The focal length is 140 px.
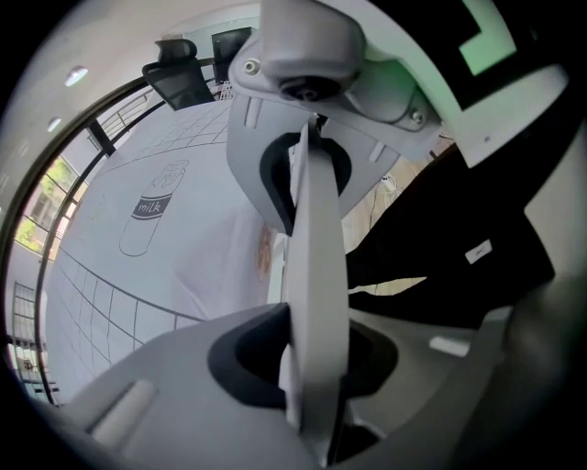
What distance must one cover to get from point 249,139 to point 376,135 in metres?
0.068

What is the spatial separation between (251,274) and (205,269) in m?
0.051

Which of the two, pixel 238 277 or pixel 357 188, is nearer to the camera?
pixel 357 188

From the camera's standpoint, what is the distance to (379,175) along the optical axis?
8.0cm

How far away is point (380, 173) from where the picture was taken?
0.257 ft

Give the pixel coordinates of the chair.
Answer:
(176,81)

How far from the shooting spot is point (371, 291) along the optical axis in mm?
918

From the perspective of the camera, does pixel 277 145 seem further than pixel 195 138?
No

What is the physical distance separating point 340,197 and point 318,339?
0.091 m

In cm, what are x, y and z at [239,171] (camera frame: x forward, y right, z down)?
(8.3, -3.7, -4.2)

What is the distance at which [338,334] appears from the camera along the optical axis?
5.8cm

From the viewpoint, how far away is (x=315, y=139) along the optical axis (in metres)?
0.104

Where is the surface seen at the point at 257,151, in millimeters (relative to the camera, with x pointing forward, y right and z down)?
(71, -23, -48)

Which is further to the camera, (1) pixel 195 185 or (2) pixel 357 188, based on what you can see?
(1) pixel 195 185

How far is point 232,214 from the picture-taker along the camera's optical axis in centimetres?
16.1

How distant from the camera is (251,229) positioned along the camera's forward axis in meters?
0.156

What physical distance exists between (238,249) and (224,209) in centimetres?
5.8

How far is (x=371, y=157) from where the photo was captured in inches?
2.81
